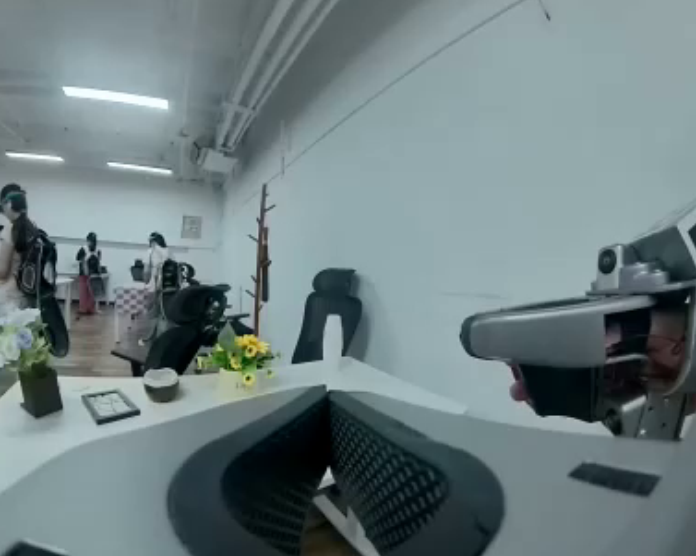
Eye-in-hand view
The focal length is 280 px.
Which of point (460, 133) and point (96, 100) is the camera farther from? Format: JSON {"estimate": "point (96, 100)"}
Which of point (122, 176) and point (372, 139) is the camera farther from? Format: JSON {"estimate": "point (122, 176)"}
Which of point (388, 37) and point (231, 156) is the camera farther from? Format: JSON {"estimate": "point (231, 156)"}
